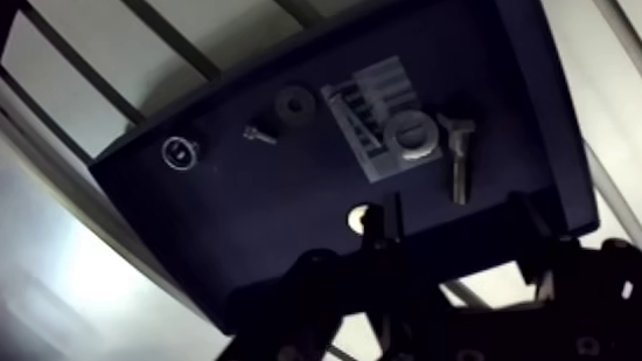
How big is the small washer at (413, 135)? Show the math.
Physical size ≈ 2.3 cm
Edge pixels: (384, 135), (438, 135)
Size in the image = 438 − 384 = 54 px
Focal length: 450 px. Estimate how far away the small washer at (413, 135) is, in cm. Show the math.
Distance = focal length × physical size ÷ size in the image = 450 × 2.3 ÷ 54 = 19.2 cm
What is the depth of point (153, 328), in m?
0.272
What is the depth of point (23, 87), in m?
0.199
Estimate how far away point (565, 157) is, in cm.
16.9
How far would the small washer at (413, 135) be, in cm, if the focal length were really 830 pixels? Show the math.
Distance = focal length × physical size ÷ size in the image = 830 × 2.3 ÷ 54 = 35.4 cm
